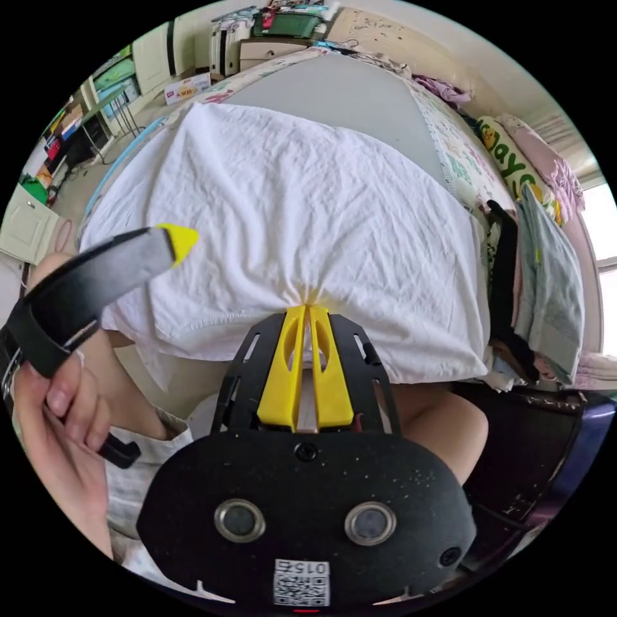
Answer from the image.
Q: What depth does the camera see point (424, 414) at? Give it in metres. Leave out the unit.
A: 0.296
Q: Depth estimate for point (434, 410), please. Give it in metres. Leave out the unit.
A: 0.287
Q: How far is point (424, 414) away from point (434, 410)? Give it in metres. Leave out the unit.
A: 0.024
